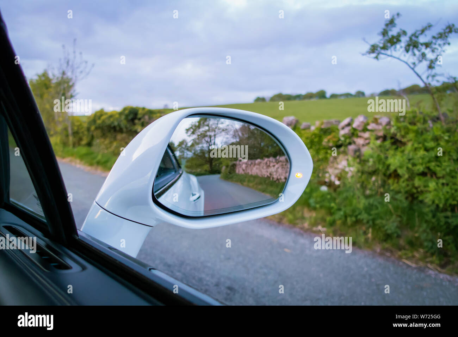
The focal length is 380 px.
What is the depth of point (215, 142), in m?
0.431
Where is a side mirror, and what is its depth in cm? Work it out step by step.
Location: (198, 175)
Opposite edges: (91, 208), (305, 146)
Size in the image = √((305 − 91)² + (208 − 146)²) = 223 px
True size ≈ 25.6 cm
Distance from the camera = focal length × true size / size in the image = 380 × 25.6 / 223 = 43.6 cm
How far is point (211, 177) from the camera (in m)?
0.419
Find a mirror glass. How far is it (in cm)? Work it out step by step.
Location: (220, 167)
Opposite edges: (156, 174), (288, 161)
Size in the image = √((288 − 156)² + (174 − 161)²) = 133 px
True size ≈ 15.5 cm
Distance from the camera = focal length × true size / size in the image = 380 × 15.5 / 133 = 44.3 cm
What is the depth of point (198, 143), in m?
0.426
